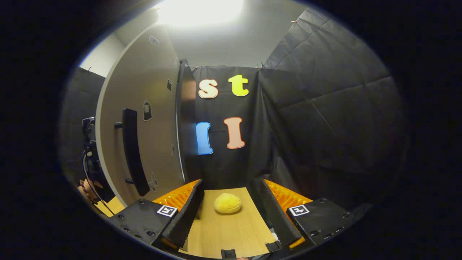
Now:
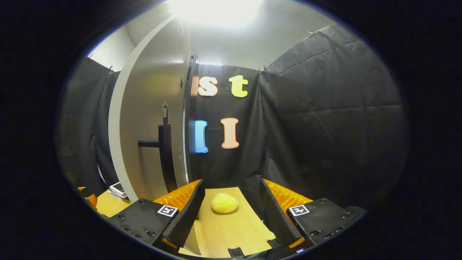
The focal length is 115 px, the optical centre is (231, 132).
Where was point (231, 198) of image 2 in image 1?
[234, 198]
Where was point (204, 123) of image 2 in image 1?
[207, 125]
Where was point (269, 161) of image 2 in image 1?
[278, 159]
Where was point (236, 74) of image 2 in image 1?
[235, 74]
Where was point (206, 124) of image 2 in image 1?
[209, 125]
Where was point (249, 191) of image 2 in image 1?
[257, 191]
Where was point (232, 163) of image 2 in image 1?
[240, 163]
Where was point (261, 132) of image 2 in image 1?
[266, 130]
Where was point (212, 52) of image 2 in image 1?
[209, 56]
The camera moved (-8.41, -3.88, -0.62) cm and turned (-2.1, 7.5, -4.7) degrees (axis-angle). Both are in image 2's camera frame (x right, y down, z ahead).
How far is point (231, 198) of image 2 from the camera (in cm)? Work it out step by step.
Same point in image 1: (234, 198)
Lens distortion: too large to triangulate
Estimated depth ≈ 51.6 cm
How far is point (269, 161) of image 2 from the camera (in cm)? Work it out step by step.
Same point in image 1: (278, 159)
Lens distortion: too large to triangulate
Estimated depth ≈ 84.9 cm
